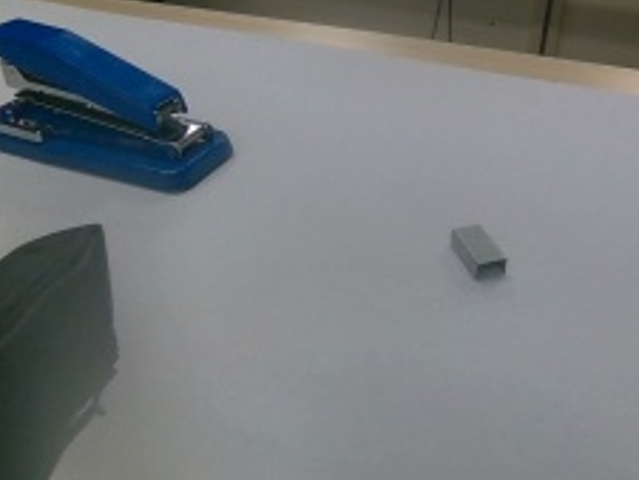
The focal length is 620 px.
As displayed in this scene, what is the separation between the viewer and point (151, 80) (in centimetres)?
30.1

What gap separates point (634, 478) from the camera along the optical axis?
0.553 ft

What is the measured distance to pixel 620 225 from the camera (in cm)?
25.8

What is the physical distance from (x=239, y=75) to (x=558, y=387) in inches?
11.50

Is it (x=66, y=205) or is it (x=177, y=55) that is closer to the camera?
(x=66, y=205)

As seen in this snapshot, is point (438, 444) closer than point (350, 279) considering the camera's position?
Yes

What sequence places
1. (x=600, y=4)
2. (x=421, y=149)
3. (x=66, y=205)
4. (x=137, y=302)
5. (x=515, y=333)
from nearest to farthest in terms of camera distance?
(x=515, y=333) < (x=137, y=302) < (x=66, y=205) < (x=421, y=149) < (x=600, y=4)

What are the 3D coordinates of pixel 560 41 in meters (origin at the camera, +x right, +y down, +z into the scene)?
(0.567, -0.467, 1.404)

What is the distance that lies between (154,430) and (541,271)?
15.0 centimetres

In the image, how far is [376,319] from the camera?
8.71 inches

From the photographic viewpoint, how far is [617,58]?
1.369 meters

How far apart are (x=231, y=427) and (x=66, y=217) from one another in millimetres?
142

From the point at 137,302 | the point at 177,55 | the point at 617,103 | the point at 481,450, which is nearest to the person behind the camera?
the point at 481,450

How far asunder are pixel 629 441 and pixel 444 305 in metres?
0.074

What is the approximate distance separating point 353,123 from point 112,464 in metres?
0.224

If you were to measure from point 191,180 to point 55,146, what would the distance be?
0.253 ft

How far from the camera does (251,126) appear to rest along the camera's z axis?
34.5cm

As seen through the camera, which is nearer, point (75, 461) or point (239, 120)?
point (75, 461)

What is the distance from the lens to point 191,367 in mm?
208

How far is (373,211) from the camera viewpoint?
0.901ft

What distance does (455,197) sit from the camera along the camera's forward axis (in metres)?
0.282

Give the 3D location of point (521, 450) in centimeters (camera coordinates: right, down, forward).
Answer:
(5.8, 6.0, 17.8)

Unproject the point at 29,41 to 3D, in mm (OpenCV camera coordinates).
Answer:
(-144, -99, 306)
